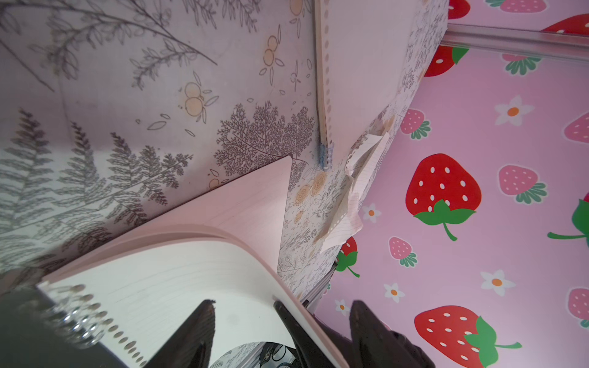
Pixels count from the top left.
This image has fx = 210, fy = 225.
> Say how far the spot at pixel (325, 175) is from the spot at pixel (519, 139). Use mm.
508 mm
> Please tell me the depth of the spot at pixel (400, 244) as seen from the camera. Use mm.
632 mm
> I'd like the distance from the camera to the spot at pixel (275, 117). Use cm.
16.1 cm
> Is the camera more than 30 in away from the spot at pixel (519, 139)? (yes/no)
no
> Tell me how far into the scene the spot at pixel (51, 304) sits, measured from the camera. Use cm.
9.7 cm
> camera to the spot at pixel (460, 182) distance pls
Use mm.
532 mm
